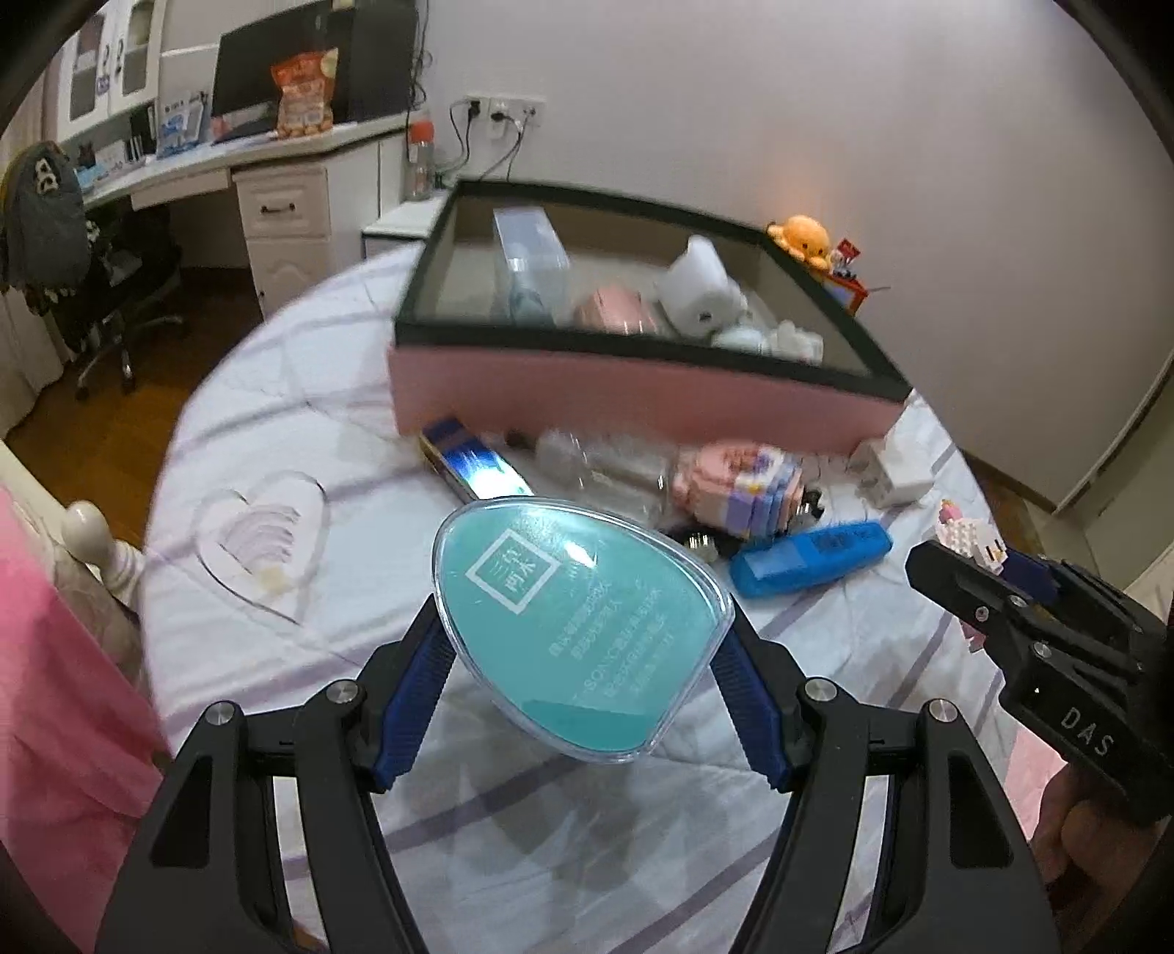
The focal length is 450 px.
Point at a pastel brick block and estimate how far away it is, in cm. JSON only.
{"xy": [742, 485], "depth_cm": 16.8}
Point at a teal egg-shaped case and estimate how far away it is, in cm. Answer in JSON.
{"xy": [580, 624], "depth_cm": 9.2}
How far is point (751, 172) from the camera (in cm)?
104.0
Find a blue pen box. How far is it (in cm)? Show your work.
Position in the image: (478, 470)
Opposite edges: (451, 490), (491, 450)
Size in pixels = sqrt((491 - 451)**2 + (490 - 450)**2) = 57 px
True size ~ 2.2 cm
Depth = focal length * true size / size in pixels = 450 * 2.2 / 57 = 17.4 cm
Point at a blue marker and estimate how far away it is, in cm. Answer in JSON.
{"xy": [811, 558], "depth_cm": 17.4}
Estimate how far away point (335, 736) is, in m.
0.060
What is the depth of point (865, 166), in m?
0.911
